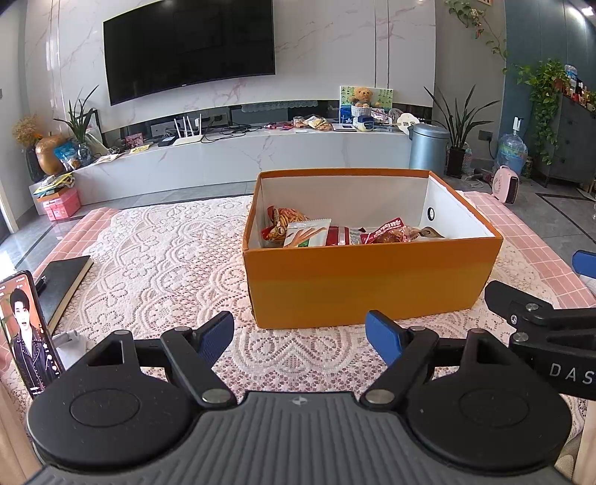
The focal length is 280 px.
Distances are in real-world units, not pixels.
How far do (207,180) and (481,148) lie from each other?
2.249 m

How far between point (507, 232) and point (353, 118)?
1.530 meters

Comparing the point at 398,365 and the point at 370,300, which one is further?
the point at 370,300

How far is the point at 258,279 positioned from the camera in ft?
0.877

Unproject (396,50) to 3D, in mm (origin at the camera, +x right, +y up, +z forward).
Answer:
(671, 1377, 1482)

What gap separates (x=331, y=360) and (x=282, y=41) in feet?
6.044

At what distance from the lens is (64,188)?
1.453 m

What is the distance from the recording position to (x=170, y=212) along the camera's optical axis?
571 millimetres

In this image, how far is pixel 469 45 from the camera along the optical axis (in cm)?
140.2

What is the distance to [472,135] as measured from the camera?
1880 millimetres

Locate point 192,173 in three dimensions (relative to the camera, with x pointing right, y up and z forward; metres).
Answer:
(-0.692, 0.490, 1.664)

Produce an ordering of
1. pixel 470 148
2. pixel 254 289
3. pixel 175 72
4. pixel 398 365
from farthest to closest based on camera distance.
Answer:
pixel 470 148 → pixel 175 72 → pixel 254 289 → pixel 398 365

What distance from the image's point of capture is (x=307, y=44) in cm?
144.1

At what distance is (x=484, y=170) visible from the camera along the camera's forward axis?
196.7cm

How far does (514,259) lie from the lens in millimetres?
402

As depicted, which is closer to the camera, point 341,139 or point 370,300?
point 370,300

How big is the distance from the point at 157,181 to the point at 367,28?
1.764 m
